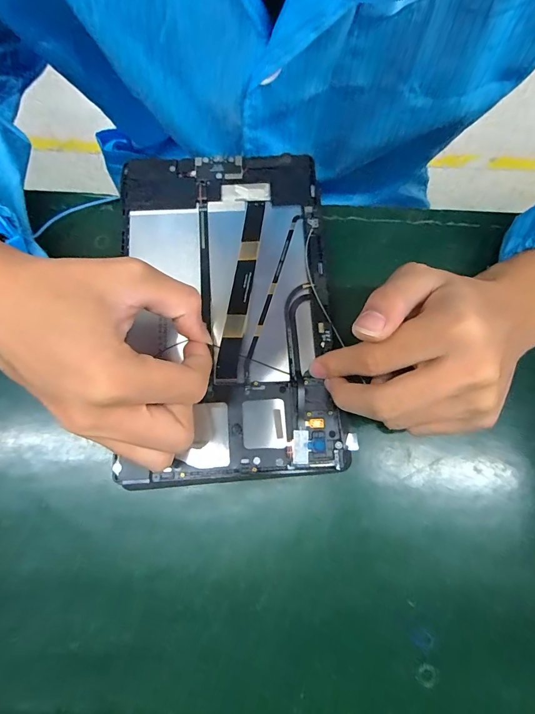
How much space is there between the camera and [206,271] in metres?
0.27

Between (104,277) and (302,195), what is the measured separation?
6.61 inches

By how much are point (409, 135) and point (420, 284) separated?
0.14 metres

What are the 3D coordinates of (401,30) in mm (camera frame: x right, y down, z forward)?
(80, -195, 216)

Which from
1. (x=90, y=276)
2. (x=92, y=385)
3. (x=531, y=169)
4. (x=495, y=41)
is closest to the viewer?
(x=92, y=385)

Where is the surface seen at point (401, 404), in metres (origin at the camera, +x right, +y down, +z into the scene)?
(0.071, 0.025, 0.191)

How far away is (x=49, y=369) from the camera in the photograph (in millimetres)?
171

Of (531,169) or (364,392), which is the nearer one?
(364,392)

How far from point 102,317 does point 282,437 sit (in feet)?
0.43

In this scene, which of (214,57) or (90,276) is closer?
(90,276)

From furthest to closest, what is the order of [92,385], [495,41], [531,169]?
1. [531,169]
2. [495,41]
3. [92,385]

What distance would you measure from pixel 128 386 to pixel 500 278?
23.4 cm

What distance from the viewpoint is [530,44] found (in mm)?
213

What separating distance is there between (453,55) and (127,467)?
32.3 centimetres

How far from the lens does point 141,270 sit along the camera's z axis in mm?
199

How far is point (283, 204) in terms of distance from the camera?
0.921ft

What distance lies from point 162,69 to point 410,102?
0.17 meters

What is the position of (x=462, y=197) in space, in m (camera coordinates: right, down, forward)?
(0.658, -0.536, 1.216)

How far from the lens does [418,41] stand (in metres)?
0.22

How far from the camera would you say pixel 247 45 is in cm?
21.4

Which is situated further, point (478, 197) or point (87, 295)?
point (478, 197)

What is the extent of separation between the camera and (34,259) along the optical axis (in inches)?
7.43

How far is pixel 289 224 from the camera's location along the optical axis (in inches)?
10.92
